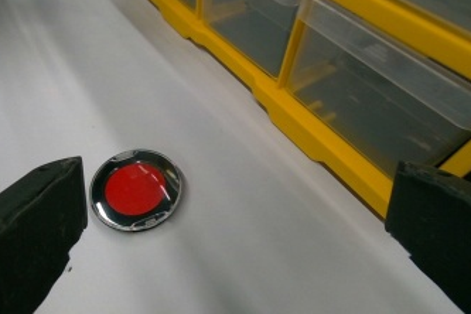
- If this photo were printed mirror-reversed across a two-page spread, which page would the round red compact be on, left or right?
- Right.
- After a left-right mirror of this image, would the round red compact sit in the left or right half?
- Right.
